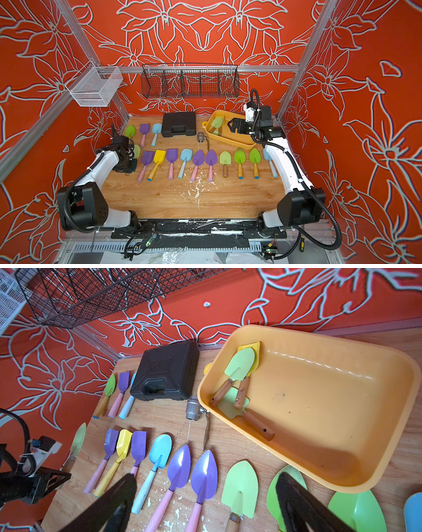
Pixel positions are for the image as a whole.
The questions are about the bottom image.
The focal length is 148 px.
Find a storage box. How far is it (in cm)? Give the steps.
Pixel: (342, 409)
Opposite edges: (275, 456), (343, 338)
Apparent span = √((343 - 275)² + (456 - 338)²) = 136 px
True span ≈ 25.2 cm
Distance = focal length · true span / apparent span = 148 · 25.2 / 136 = 27.4 cm
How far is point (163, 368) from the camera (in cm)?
50.1
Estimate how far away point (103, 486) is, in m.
0.471
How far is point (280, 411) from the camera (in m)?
0.351
